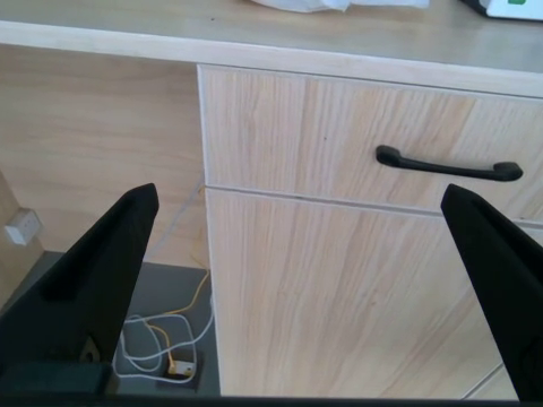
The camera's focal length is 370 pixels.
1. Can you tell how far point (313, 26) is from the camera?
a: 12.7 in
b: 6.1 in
a
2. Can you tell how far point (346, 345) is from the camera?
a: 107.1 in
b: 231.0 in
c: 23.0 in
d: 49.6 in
c
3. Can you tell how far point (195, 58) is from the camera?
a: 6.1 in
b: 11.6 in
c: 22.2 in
b
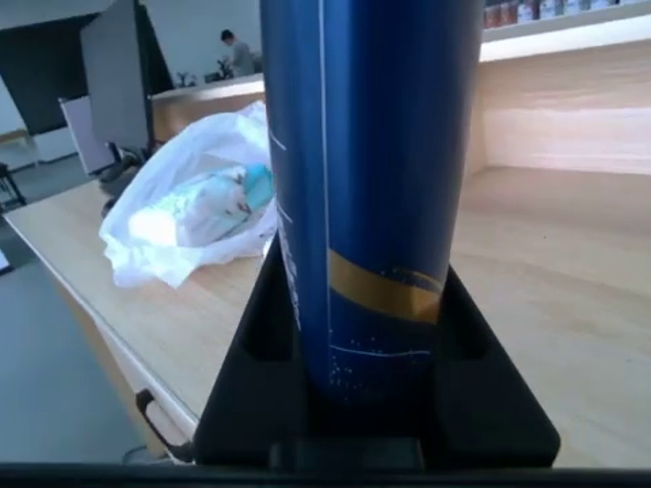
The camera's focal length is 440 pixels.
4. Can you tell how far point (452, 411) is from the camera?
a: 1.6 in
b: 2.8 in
b
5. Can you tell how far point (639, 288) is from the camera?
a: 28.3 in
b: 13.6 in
b
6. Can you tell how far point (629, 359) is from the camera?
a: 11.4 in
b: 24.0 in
a
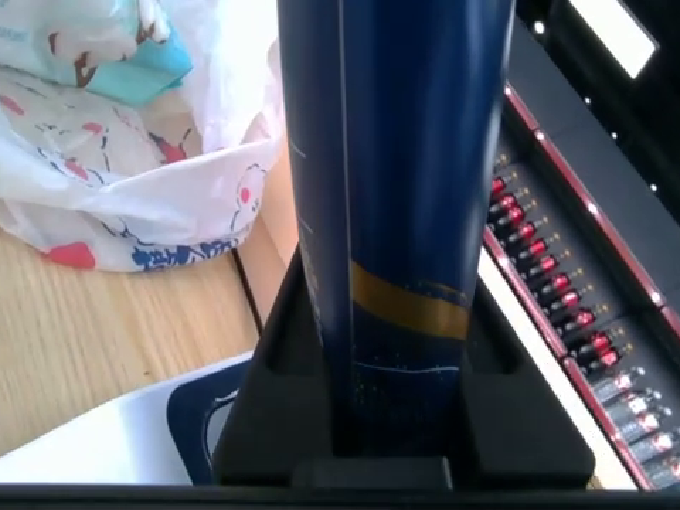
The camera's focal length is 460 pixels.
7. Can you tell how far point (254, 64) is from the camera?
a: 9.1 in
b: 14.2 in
b
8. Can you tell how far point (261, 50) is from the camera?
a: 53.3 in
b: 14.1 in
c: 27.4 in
b
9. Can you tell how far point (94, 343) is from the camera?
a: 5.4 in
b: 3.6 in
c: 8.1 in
c
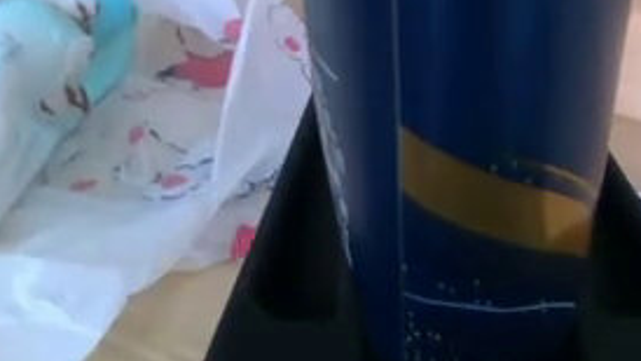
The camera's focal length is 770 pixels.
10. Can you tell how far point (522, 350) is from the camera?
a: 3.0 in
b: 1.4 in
a
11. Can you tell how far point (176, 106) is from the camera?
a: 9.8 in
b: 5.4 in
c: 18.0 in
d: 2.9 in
c
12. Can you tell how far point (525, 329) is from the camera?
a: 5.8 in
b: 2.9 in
b
